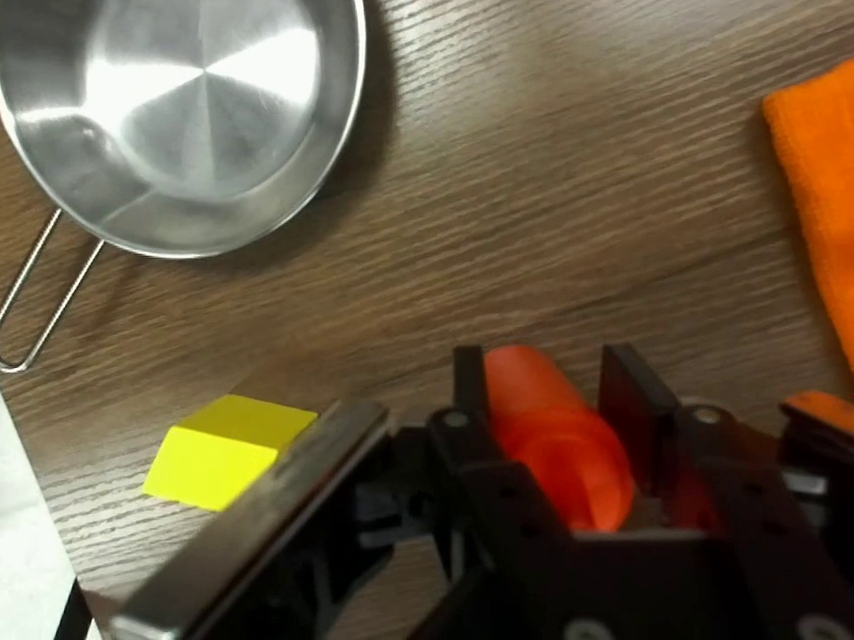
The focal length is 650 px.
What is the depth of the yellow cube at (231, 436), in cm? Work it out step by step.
Actual size ≈ 5.1 cm
Edges: (163, 499), (270, 401)
Apparent size = √((270 - 163)² + (499 - 401)²) = 145 px
Depth = focal length × actual size / apparent size = 650 × 5.1 / 145 = 22.9 cm
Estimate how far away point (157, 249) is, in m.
0.238
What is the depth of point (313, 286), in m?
0.251
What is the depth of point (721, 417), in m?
0.126
